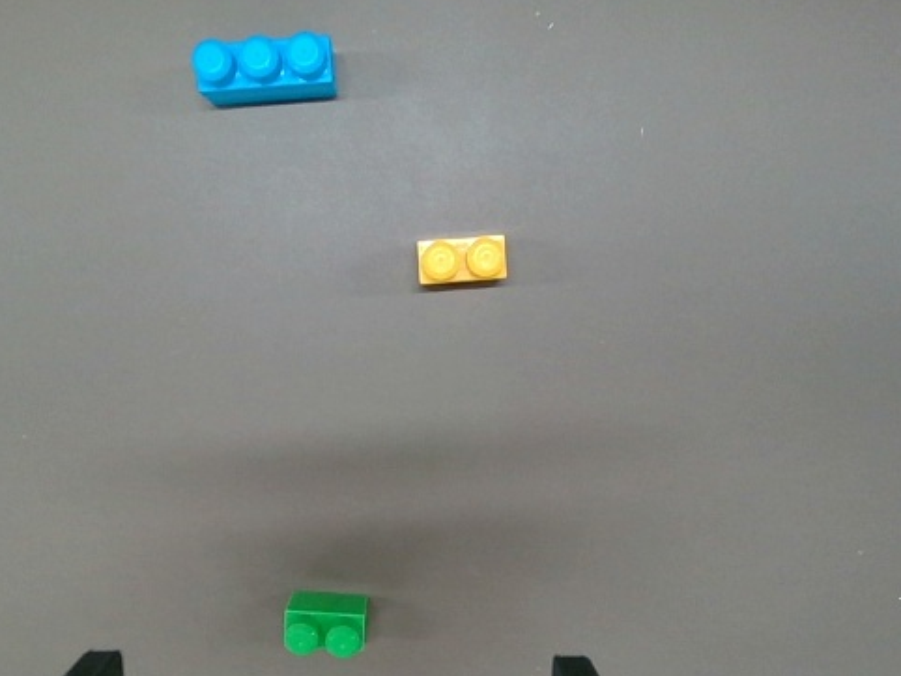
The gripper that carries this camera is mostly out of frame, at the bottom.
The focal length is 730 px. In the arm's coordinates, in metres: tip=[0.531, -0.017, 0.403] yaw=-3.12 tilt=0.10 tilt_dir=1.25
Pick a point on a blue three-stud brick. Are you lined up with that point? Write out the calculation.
Blue three-stud brick: pixel (258, 70)
Going straight down, the gripper lands at: (392, 379)
Error right in the picture ≈ -0.086 m
Error up in the picture ≈ 0.221 m
Picture right, in the arm's axes = (cos(yaw), sin(yaw)) = (cos(-3.12), sin(-3.12)) = (-1.000, -0.022)
Picture up, in the arm's axes = (-sin(yaw), cos(yaw)) = (0.022, -1.000)
Move = error right · picture right + error up · picture up = -0.086 · (-1.000, -0.022) + 0.221 · (0.022, -1.000) = (0.091, -0.219) m
Target = tip + move = (0.531, -0.017) + (0.091, -0.219) = (0.622, -0.236) m
Distance to move = √(0.091² + (-0.219)²) = 0.237 m
Lined up (within 0.02 m)? 0.237 ≥ 0.02, so no
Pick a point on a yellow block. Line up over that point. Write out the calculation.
Yellow block: pixel (475, 258)
Going straight down, the gripper lands at: (392, 379)
Error right in the picture ≈ 0.061 m
Error up in the picture ≈ 0.092 m
Picture right, in the arm's axes = (cos(yaw), sin(yaw)) = (cos(-3.12), sin(-3.12)) = (-1.000, -0.022)
Picture up, in the arm's axes = (-sin(yaw), cos(yaw)) = (0.022, -1.000)
Move = error right · picture right + error up · picture up = 0.061 · (-1.000, -0.022) + 0.092 · (0.022, -1.000) = (-0.059, -0.093) m
Target = tip + move = (0.531, -0.017) + (-0.059, -0.093) = (0.472, -0.110) m
Distance to move = √((-0.059)² + (-0.093)²) = 0.110 m
Already lined up (within 0.02 m)? 0.110 ≥ 0.02, so no
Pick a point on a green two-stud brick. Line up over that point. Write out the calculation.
Green two-stud brick: pixel (326, 620)
Going straight down, the gripper lands at: (392, 379)
Error right in the picture ≈ -0.054 m
Error up in the picture ≈ -0.187 m
Picture right, in the arm's axes = (cos(yaw), sin(yaw)) = (cos(-3.12), sin(-3.12)) = (-1.000, -0.022)
Picture up, in the arm's axes = (-sin(yaw), cos(yaw)) = (0.022, -1.000)
Move = error right · picture right + error up · picture up = -0.054 · (-1.000, -0.022) + (-0.187) · (0.022, -1.000) = (0.050, 0.188) m
Target = tip + move = (0.531, -0.017) + (0.050, 0.188) = (0.581, 0.171) m
Distance to move = √(0.050² + 0.188²) = 0.195 m
Already lined up (within 0.02 m)? 0.195 ≥ 0.02, so no
